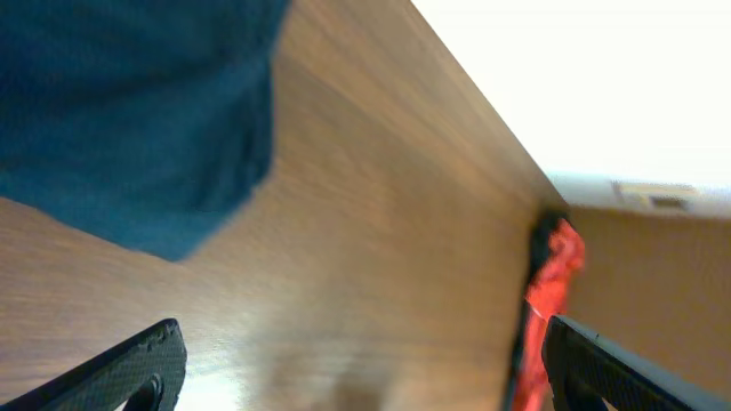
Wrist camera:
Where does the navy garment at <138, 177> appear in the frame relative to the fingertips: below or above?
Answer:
Above
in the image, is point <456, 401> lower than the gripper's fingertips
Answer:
Yes
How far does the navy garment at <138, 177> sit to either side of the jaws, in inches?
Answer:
Left by 5.4 inches
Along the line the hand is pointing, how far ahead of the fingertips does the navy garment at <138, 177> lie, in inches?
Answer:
5.4 inches
